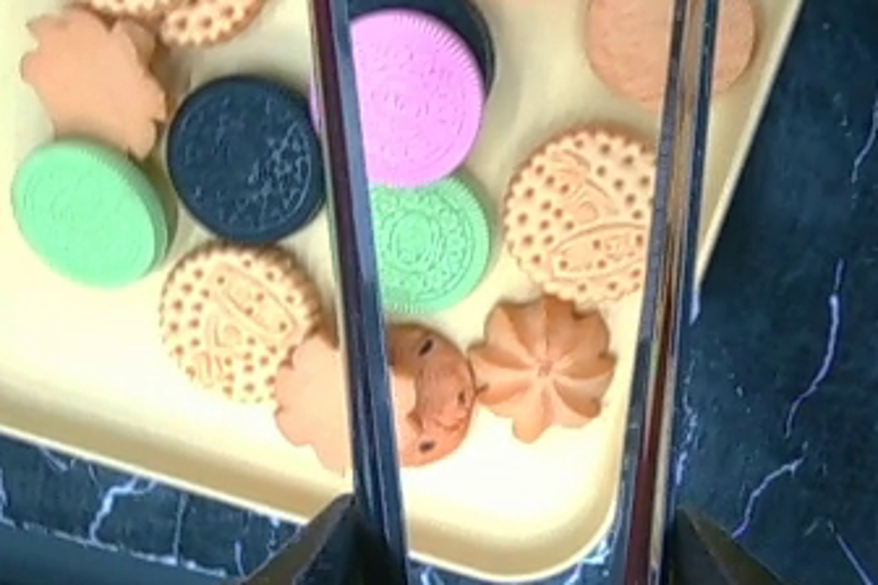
The side-to-side move that centers the gripper on the yellow tray located at [11, 325] is 15.7 centimeters left.
Along the gripper's pointing direction, the yellow tray located at [11, 325] lies ahead of the fingertips by 13.5 centimeters.
